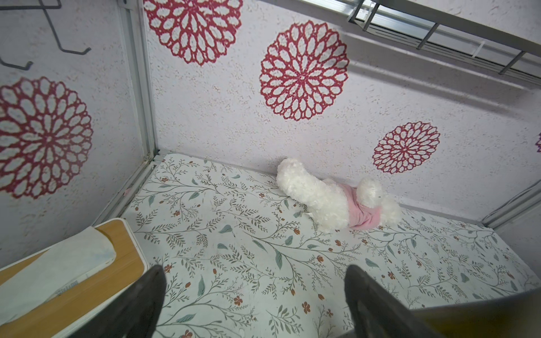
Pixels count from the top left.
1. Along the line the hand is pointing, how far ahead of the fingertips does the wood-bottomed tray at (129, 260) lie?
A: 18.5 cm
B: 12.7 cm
B
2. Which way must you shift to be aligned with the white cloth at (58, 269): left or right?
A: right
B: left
B
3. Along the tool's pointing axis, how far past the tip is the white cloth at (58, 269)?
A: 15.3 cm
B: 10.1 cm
B
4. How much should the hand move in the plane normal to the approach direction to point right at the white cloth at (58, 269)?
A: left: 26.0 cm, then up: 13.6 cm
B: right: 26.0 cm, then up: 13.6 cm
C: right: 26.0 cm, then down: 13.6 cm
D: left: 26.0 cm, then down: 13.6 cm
D
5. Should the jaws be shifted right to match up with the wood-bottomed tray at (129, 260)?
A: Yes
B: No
B
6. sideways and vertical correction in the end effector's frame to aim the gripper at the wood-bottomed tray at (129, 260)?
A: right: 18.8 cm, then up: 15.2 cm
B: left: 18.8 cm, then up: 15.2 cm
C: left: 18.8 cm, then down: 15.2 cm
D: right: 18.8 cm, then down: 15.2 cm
C
